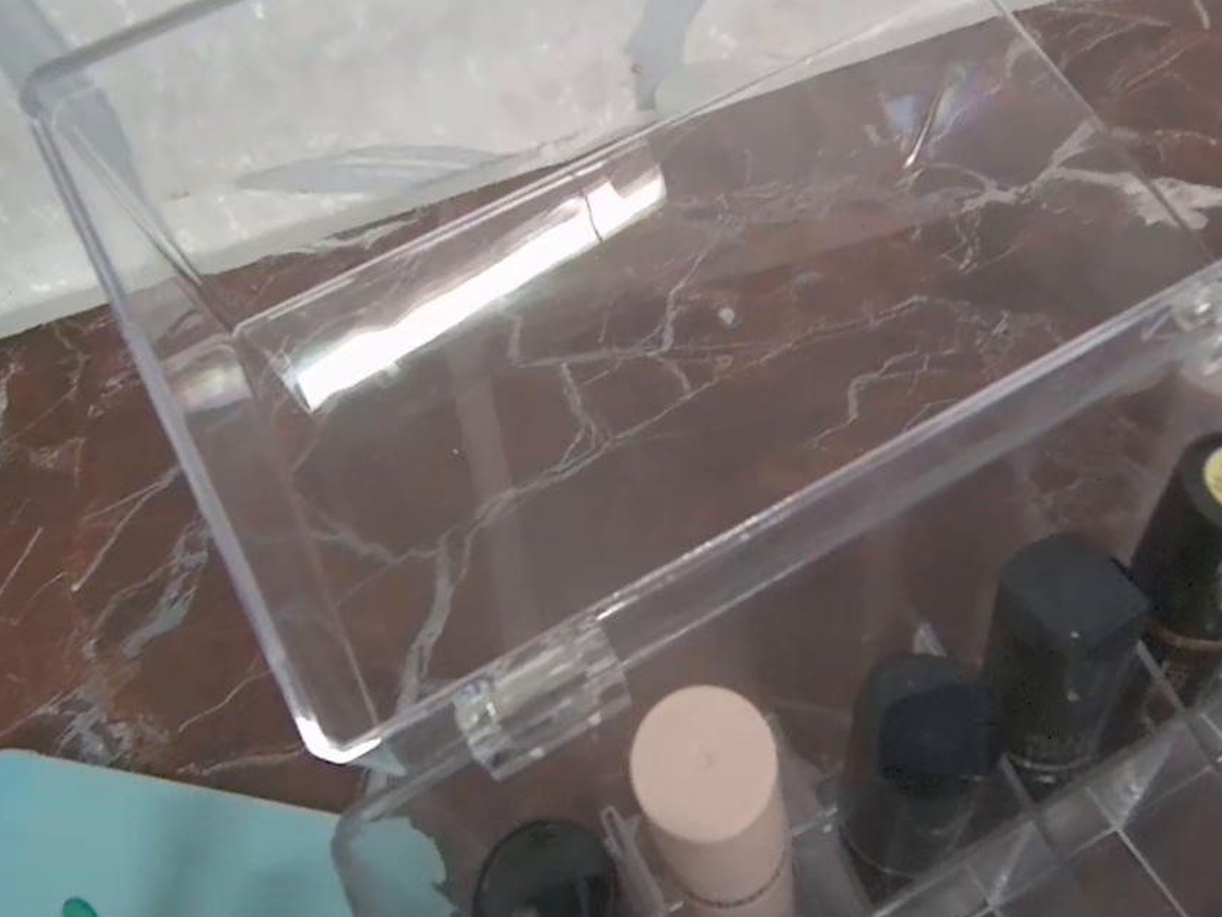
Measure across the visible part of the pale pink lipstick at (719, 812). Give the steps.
True size ~ 1.8 cm
Opposite edges: (642, 822), (786, 805)
Apparent size = sqrt((786 - 642)**2 + (822 - 805)**2) = 145 px
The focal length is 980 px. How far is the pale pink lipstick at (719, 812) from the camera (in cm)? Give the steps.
Depth = focal length * true size / apparent size = 980 * 1.8 / 145 = 12.2 cm
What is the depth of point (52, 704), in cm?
25.4
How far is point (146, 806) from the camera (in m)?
0.228
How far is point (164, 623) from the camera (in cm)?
26.2
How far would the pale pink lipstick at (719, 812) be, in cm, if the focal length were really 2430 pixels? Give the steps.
Depth = focal length * true size / apparent size = 2430 * 1.8 / 145 = 30.2 cm
